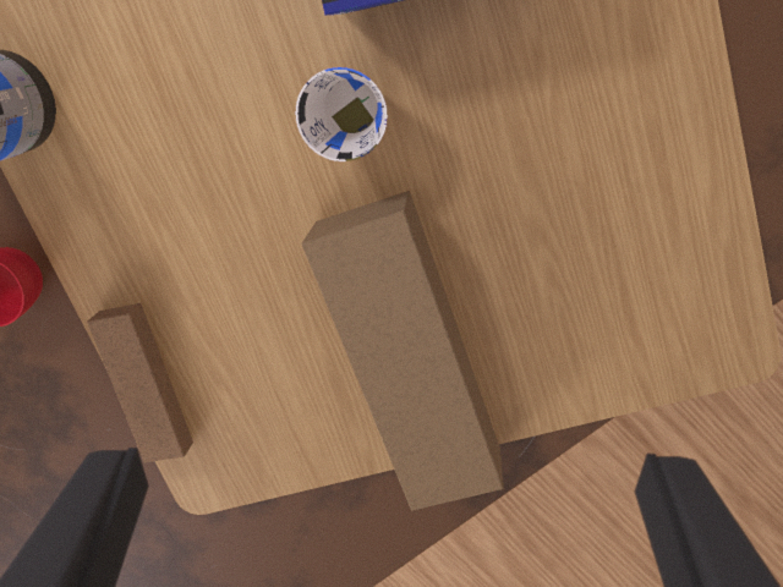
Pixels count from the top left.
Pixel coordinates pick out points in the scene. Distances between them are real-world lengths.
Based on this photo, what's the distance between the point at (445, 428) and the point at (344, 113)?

205mm.

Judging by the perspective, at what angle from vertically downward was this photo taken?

22°.

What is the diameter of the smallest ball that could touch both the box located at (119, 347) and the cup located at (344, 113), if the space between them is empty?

178mm.

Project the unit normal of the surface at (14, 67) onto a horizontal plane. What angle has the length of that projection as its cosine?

0°.

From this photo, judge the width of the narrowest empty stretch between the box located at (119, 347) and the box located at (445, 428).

138mm.

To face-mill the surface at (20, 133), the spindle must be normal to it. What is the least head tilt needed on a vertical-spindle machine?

90°.

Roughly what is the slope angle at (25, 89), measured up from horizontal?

90°.

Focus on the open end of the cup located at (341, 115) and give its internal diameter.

49mm.

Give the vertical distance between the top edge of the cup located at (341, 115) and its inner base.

38mm.

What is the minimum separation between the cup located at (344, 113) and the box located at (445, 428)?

35mm.

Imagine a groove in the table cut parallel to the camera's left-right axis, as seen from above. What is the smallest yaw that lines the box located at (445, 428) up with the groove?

70°.

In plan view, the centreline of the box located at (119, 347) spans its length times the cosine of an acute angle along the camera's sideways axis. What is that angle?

77°.

